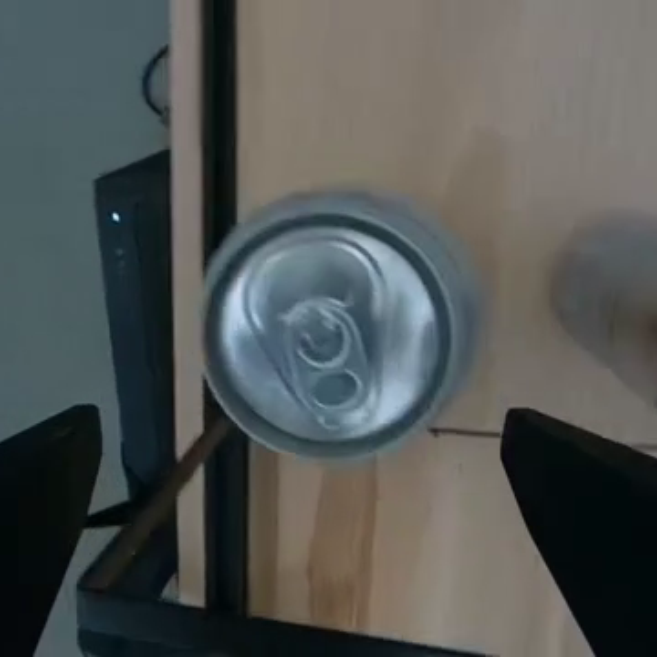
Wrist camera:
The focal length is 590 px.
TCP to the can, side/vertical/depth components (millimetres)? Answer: 5mm to the right, 15mm up and 21mm forward.
